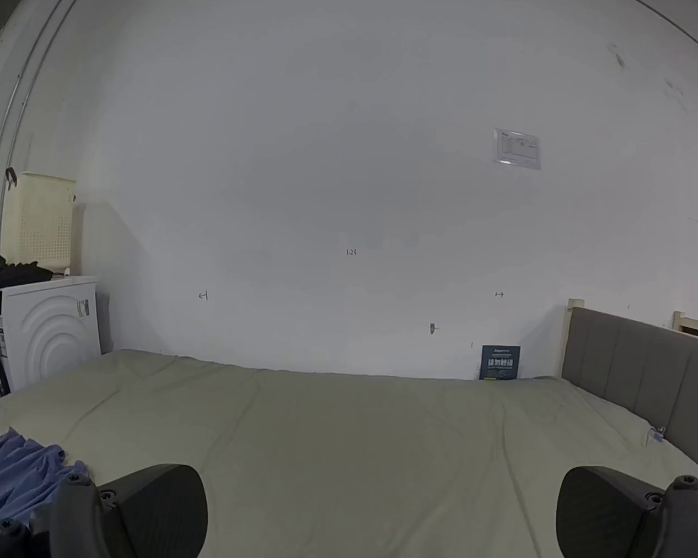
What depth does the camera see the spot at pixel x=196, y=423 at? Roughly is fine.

67 centimeters

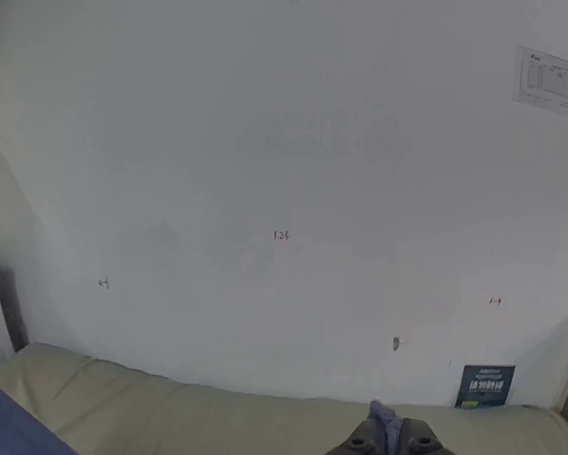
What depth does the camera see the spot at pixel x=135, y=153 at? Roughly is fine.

97 centimeters

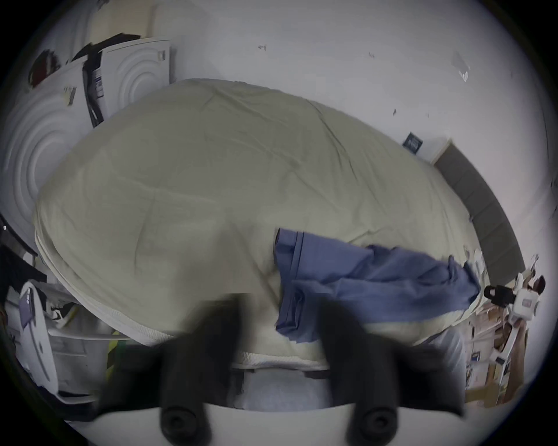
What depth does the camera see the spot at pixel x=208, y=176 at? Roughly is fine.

28 centimeters

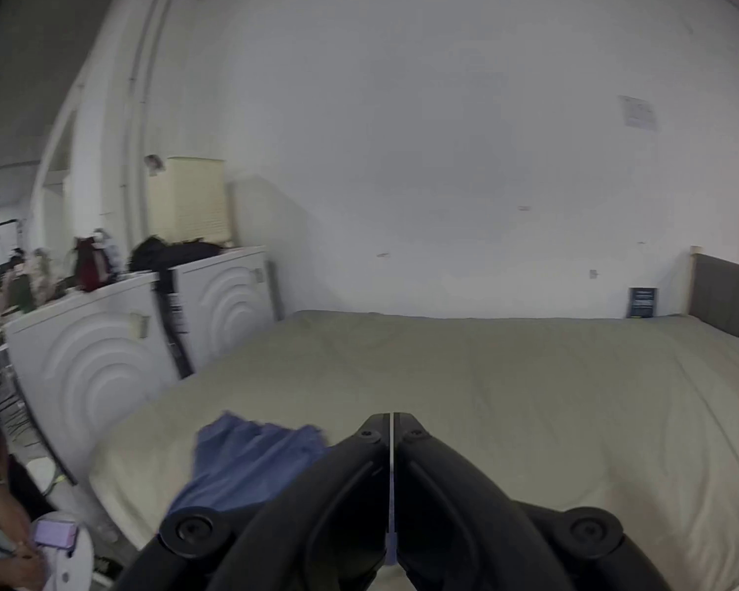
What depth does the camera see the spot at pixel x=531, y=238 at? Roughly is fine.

105 centimeters

